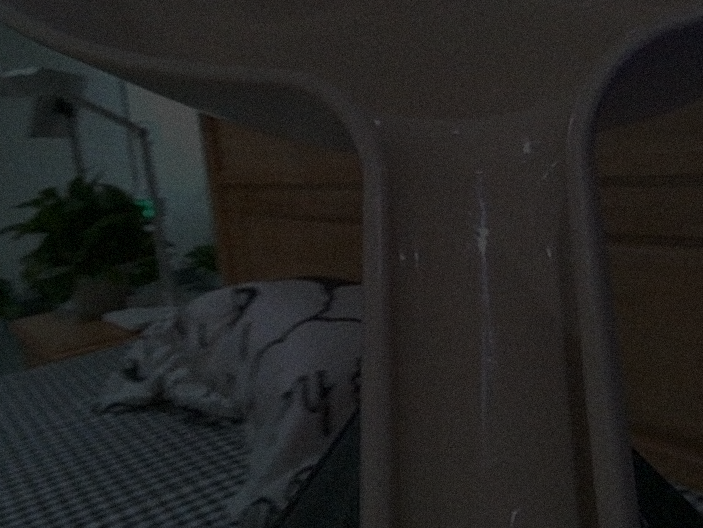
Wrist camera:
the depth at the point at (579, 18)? 0.159 m.
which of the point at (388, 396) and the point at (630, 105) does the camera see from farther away The point at (630, 105), it's more distant.
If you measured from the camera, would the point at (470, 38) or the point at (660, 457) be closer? The point at (470, 38) is in front.
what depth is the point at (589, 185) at Looks like 0.086 m.
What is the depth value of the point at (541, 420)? Approximately 0.084 m.
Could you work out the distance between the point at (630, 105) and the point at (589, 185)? Approximately 0.029 m.
